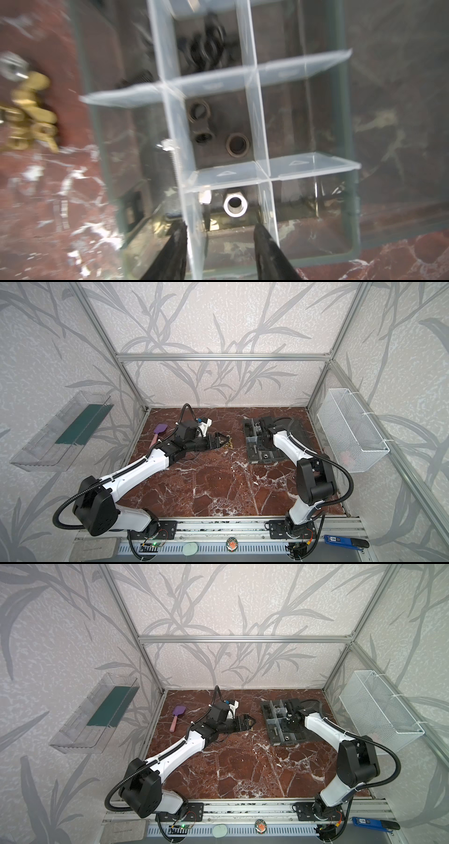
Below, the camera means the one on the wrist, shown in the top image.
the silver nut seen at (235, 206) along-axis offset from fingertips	6.1 cm
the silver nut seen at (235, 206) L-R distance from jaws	right 1.9 cm
